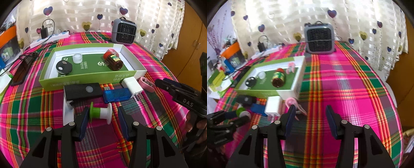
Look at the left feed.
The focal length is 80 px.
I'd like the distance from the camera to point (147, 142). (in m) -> 0.10
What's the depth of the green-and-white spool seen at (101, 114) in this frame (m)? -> 0.11
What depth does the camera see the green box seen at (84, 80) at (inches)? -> 6
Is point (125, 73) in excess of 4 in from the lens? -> Yep
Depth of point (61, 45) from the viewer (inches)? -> 11
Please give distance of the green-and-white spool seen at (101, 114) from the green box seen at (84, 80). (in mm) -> 71
